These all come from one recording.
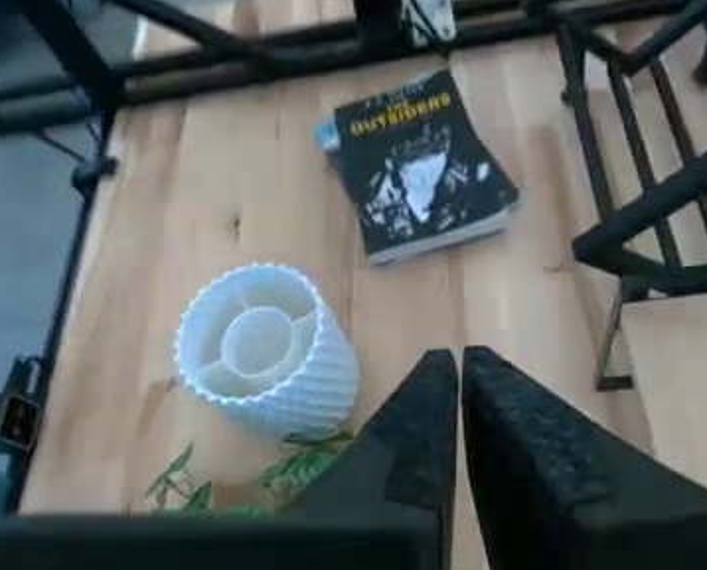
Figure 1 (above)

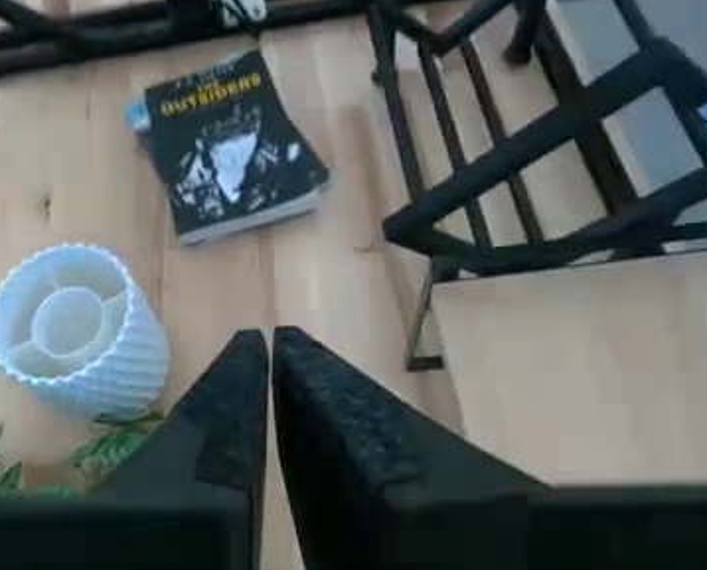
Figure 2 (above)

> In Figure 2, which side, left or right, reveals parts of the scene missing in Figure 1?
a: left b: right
b
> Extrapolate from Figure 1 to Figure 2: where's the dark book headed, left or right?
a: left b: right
a
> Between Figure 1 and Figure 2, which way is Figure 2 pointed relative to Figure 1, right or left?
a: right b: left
a
